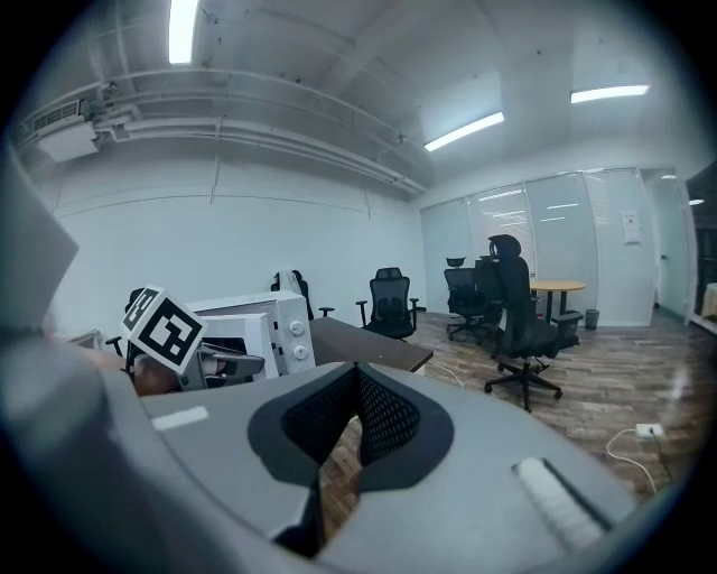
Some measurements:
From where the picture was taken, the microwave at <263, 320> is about 1 ft away.
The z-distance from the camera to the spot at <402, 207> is 12 ft.
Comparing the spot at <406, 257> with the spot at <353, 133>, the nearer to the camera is the spot at <353, 133>.
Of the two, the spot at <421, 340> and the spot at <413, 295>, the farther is the spot at <413, 295>.
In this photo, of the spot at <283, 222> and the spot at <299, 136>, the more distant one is the spot at <283, 222>.
